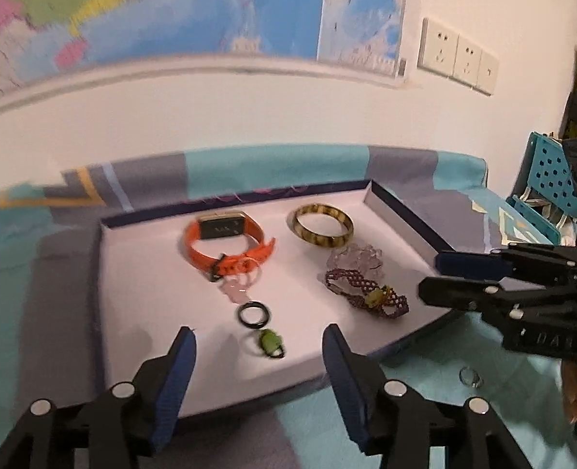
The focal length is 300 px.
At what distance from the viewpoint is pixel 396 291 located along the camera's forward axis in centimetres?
24.2

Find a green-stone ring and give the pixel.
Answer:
(269,344)

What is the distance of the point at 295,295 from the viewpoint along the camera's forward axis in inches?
8.76

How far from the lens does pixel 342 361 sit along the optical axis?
0.306 ft

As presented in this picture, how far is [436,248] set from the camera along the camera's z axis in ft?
0.890

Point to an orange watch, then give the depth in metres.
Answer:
[225, 244], 0.257 metres

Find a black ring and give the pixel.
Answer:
(254, 315)

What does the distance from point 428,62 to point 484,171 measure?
0.307m

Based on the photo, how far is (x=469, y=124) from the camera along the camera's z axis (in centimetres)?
49.2

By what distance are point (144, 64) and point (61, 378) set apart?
29.2 centimetres

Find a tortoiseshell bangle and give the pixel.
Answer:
(323,228)

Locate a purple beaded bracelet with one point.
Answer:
(367, 294)

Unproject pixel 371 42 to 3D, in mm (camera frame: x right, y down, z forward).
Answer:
(117, -259, 329)

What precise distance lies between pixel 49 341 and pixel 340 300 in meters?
0.223

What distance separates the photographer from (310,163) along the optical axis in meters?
0.378

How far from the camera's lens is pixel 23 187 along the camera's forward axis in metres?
0.230

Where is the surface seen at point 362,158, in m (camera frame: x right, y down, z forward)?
(0.107, -0.109, 0.408)

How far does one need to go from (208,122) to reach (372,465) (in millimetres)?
346

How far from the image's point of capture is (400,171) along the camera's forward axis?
1.480ft

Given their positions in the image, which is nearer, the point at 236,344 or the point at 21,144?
the point at 236,344

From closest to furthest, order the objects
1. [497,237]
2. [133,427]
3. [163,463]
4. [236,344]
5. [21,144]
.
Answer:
1. [133,427]
2. [163,463]
3. [236,344]
4. [21,144]
5. [497,237]

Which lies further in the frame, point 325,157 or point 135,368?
point 325,157

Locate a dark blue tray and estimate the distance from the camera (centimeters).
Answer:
[100, 283], 18.3 centimeters
